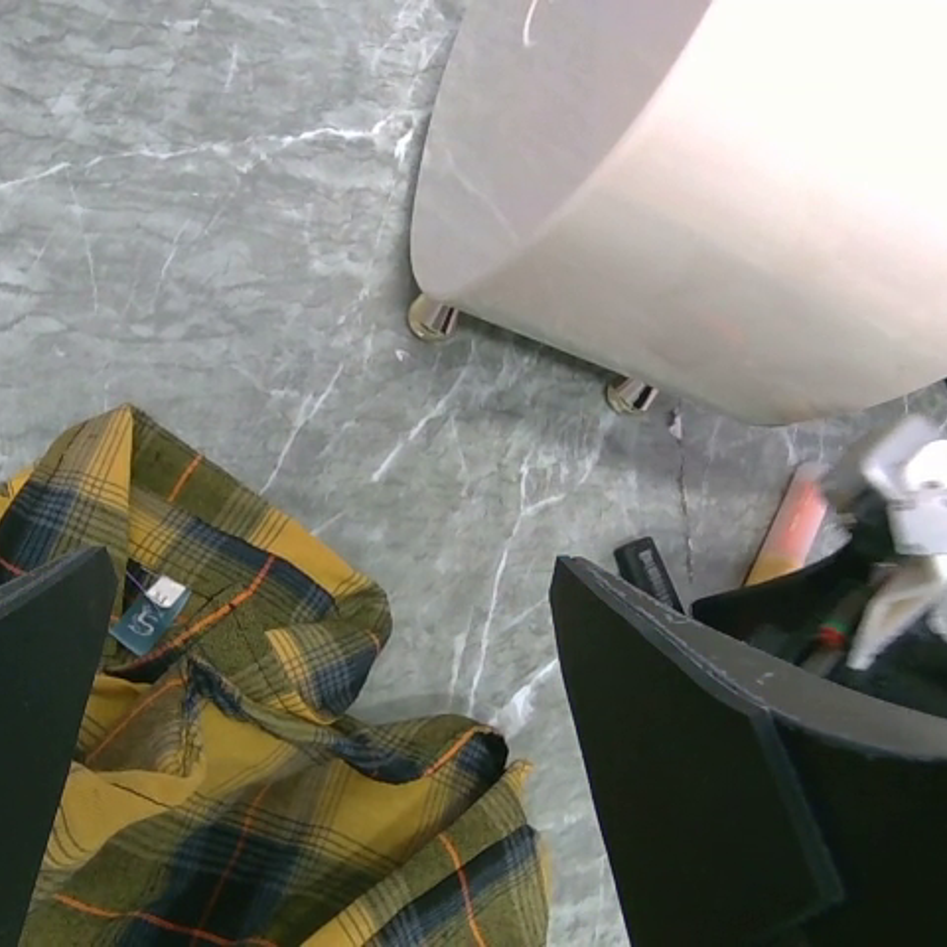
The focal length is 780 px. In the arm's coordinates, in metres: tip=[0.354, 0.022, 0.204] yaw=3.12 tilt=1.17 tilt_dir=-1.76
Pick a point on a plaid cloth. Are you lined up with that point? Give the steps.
Plaid cloth: at (233, 813)
Where the gripper would land if lowered vertically: (211, 612)
Offset right in the picture ≈ 0.025 m
Offset up in the picture ≈ -0.070 m
Picture right, in the arm's axes = (cos(yaw), sin(yaw)) = (cos(3.12), sin(3.12)) = (-1.000, 0.022)
Picture up, in the arm's axes = (-sin(yaw), cos(yaw)) = (-0.022, -1.000)
Move = offset right × picture right + offset up × picture up = 0.025 × (-1.000, 0.022) + (-0.070) × (-0.022, -1.000) = (-0.023, 0.071) m
New position = tip + move = (0.354, 0.022) + (-0.023, 0.071) = (0.331, 0.093) m
Distance to move = √((-0.023)² + 0.071²) = 0.075 m
Lined up (within 0.02 m)? 0.075 ≥ 0.02, so no
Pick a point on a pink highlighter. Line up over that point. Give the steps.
Pink highlighter: at (800, 517)
Where the gripper would land if lowered vertically: (211, 612)
Offset right in the picture ≈ 0.354 m
Offset up in the picture ≈ 0.075 m
Picture right, in the arm's axes = (cos(yaw), sin(yaw)) = (cos(3.12), sin(3.12)) = (-1.000, 0.022)
Picture up, in the arm's axes = (-sin(yaw), cos(yaw)) = (-0.022, -1.000)
Move = offset right × picture right + offset up × picture up = 0.354 × (-1.000, 0.022) + 0.075 × (-0.022, -1.000) = (-0.356, -0.067) m
New position = tip + move = (0.354, 0.022) + (-0.356, -0.067) = (-0.002, -0.045) m
Distance to move = √((-0.356)² + (-0.067)²) = 0.362 m
Already lined up (within 0.02 m)? 0.362 ≥ 0.02, so no
